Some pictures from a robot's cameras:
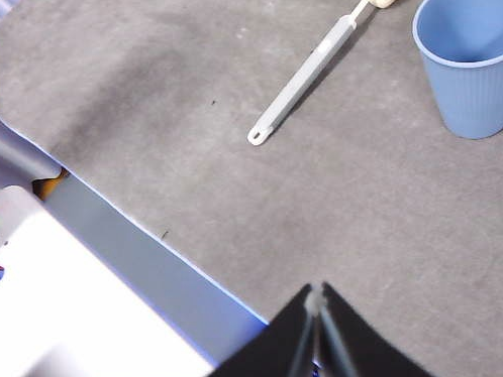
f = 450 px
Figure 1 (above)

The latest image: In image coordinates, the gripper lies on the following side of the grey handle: left.
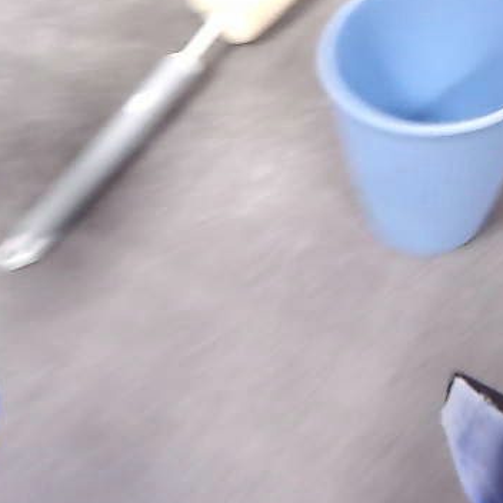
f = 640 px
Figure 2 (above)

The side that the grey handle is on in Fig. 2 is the left.
